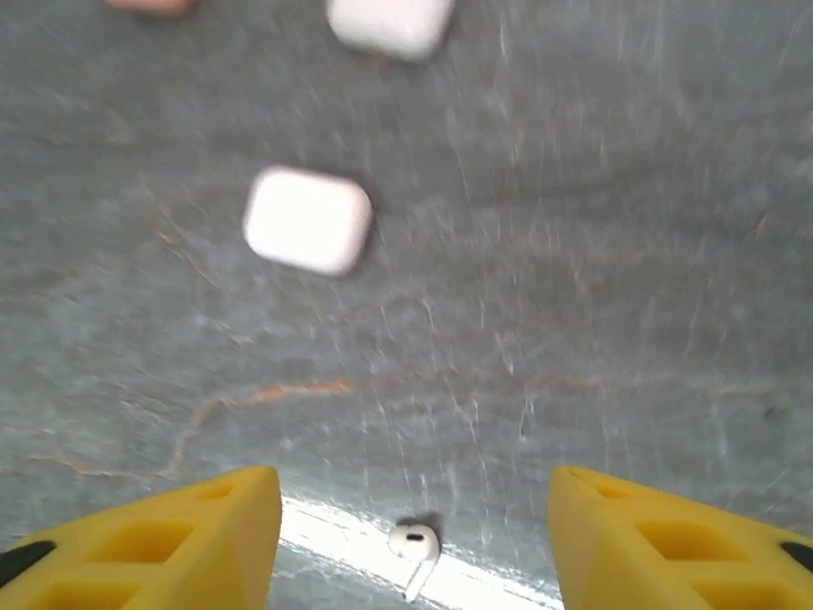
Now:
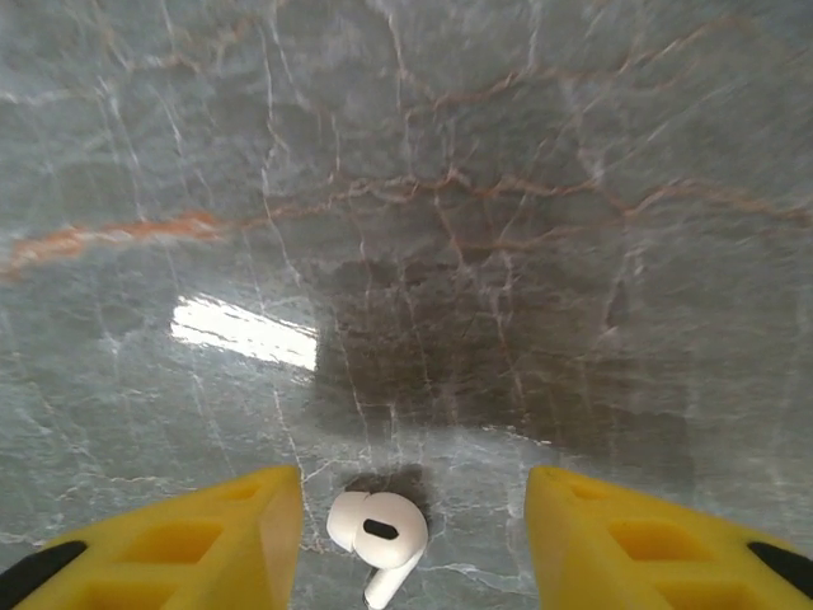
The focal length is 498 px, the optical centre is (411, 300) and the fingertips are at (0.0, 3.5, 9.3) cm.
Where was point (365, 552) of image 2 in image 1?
[406, 551]
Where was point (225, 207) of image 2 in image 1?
[354, 379]
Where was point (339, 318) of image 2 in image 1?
[400, 430]
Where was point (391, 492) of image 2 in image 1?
[421, 524]
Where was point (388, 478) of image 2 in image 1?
[419, 519]
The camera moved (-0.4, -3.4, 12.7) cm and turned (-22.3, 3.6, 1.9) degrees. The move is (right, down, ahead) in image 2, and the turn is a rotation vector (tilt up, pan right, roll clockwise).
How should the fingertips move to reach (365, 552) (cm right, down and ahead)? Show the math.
In image 1: (406, 551)
Lens distortion: small
With the camera's turn undone = (406, 551) rotated by (22.3, -3.6, -1.9) degrees = (381, 340)
Disparity in y = 340 - 552 = -212 px
Pixels from centre = 340 - 300 = 40 px
Depth = (focal length * move down - pixels from centre * move ahead) / disparity = (498 * (-3.4) - 40 * 12.7) / (-212) = (-1693.2 - 508) / (-212) = -2201.2 / (-212) = 10.4 cm
Right of the camera = (x - centre x) * depth / focal length = (365 - 411) * 10.4 / 498 = -1.0 cm
Down from the camera = (y - centre y) * depth / focal length = (552 - 300) * 10.4 / 498 = 5.3 cm
From the fingertips = (right, down, depth) - fingertips = (-1.0, 5.3, 10.4) - (0.0, 3.5, 9.3) = (-1.0, 1.8, 1.1) cm
Between the fingers? no
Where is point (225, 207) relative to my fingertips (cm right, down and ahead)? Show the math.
In image 1: (354, 379)
Lens distortion: small
With the camera's turn undone = (354, 379) rotated by (22.3, -3.6, -1.9) degrees = (320, 185)
Disparity in x = 320 - 225 = 95 px
Pixels from centre = 320 - 411 = -91 px
Depth = (focal length * move right - pixels from centre * move ahead) / disparity = (498 * (-0.4) - (-91) * 12.7) / 95 = (-199.2 - (-1155.7)) / 95 = 956.5 / 95 = 10.1 cm
Right of the camera = (x - centre x) * depth / focal length = (225 - 411) * 10.1 / 498 = -3.8 cm
Down from the camera = (y - centre y) * depth / focal length = (207 - 300) * 10.1 / 498 = -1.9 cm
From the fingertips = (right, down, depth) - fingertips = (-3.8, -1.9, 10.1) - (0.0, 3.5, 9.3) = (-3.8, -5.4, 0.8) cm
Between the fingers? no
